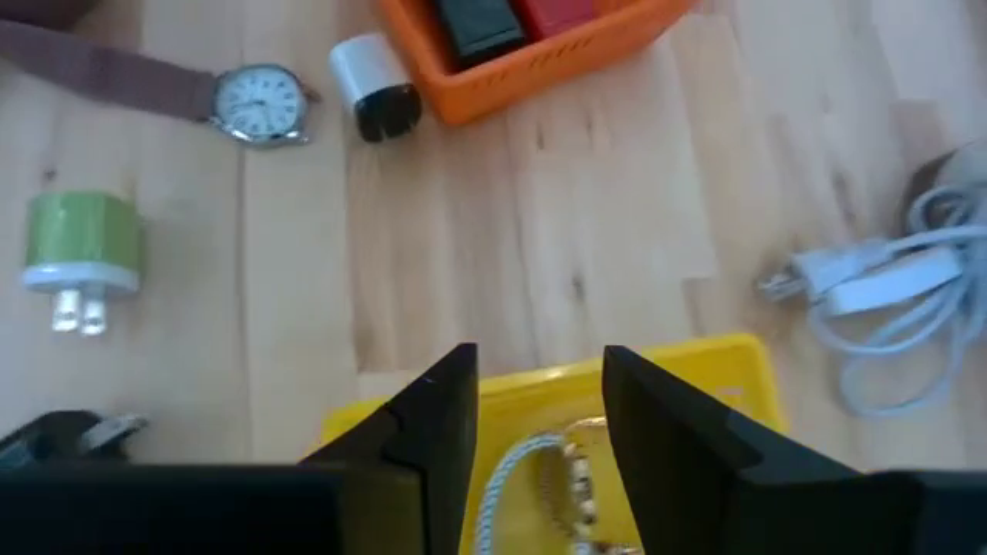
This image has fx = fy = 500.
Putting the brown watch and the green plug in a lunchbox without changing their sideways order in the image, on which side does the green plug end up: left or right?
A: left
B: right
A: left

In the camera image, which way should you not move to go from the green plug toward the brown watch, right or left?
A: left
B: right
A: left

